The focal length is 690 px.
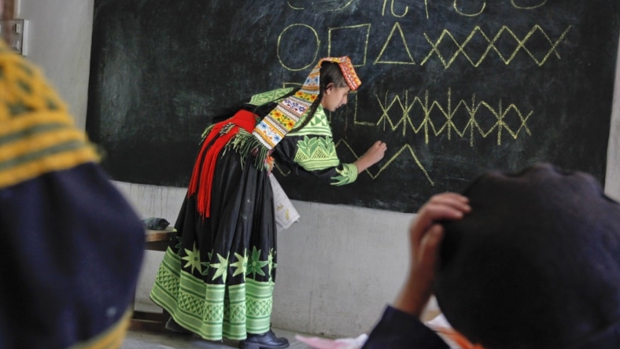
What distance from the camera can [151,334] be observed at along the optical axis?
4095mm

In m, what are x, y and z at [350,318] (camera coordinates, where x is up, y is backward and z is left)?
(-0.86, -4.11, -0.24)

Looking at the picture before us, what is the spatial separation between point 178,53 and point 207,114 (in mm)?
496

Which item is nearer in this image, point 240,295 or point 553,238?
point 553,238

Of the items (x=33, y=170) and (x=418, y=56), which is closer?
(x=33, y=170)

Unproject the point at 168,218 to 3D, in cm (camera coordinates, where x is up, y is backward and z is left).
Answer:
(-31, -481, 99)

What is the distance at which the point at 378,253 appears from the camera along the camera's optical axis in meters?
4.02

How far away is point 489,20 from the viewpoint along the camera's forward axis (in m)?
3.69

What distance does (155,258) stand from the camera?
4.96 m

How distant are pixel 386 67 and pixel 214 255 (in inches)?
57.0

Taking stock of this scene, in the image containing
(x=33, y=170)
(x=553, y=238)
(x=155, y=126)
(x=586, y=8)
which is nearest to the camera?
(x=33, y=170)

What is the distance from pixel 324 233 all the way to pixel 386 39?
3.99 ft

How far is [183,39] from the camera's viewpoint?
186 inches

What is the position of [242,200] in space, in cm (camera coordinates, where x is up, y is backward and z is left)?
(-14, -375, 37)

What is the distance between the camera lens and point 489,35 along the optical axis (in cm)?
369

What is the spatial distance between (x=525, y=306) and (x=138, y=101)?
14.5ft

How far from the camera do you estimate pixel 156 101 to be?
485 cm

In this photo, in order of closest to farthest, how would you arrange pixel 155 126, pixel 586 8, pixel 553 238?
pixel 553 238 < pixel 586 8 < pixel 155 126

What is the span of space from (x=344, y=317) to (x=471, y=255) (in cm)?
336

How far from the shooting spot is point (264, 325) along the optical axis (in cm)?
384

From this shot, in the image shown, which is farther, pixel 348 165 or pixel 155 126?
pixel 155 126

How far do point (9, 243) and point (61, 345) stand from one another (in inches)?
4.6

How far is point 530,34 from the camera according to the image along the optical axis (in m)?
3.59
